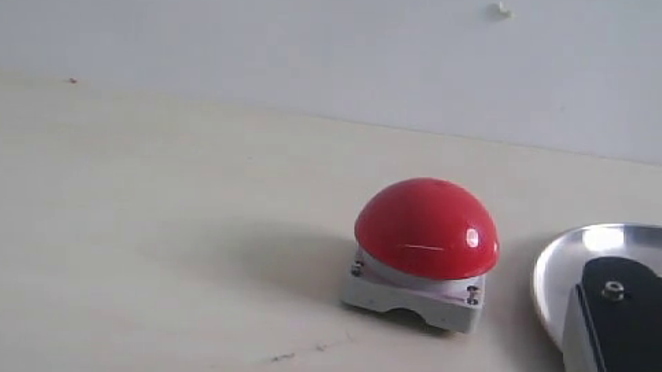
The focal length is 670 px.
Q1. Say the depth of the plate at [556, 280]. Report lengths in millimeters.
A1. 480 millimeters

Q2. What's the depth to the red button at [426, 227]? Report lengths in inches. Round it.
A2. 16 inches

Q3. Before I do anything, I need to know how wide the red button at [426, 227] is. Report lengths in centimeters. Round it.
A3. 9 centimeters

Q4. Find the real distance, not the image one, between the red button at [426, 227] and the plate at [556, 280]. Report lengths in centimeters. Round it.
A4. 13 centimeters

